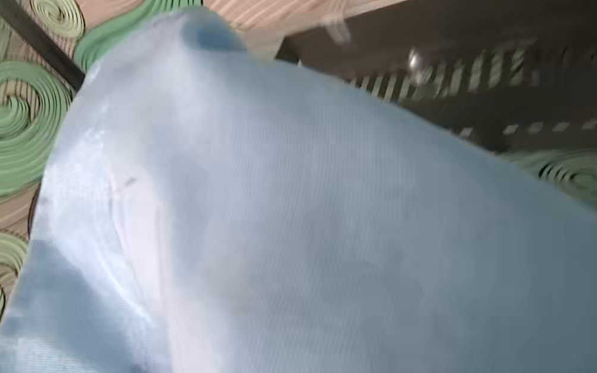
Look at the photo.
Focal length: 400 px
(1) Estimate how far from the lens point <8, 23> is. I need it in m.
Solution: roughly 0.602 meters
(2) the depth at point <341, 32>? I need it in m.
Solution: roughly 0.418 meters
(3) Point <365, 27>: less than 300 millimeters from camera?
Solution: no
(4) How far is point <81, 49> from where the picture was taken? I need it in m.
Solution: roughly 0.665 meters
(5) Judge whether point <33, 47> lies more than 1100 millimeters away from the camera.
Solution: no
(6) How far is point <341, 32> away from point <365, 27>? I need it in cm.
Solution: roughly 2.5 centimeters
